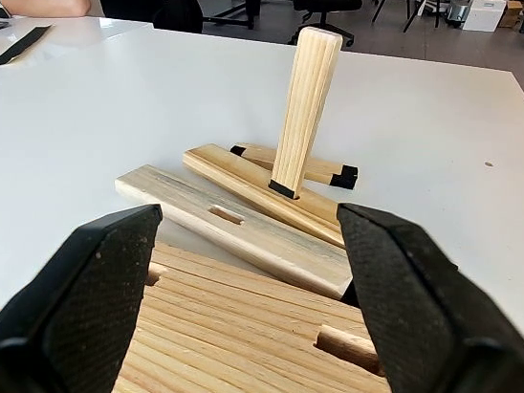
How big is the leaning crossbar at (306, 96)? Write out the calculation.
Real size: about 12.1 cm
Edge pixels: (282, 194), (323, 29)
Size in pixels = sqrt((323 - 282)^2 + (194 - 29)^2) = 170 px
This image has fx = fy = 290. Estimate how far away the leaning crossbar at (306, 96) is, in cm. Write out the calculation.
Distance from the camera = focal length * real size / size in pixels = 290 * 12.1 / 170 = 20.6 cm
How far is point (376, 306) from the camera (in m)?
0.07
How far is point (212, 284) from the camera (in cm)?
17.7
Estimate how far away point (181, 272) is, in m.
0.18
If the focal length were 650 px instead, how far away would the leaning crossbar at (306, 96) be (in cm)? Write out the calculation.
Distance from the camera = focal length * real size / size in pixels = 650 * 12.1 / 170 = 46.3 cm
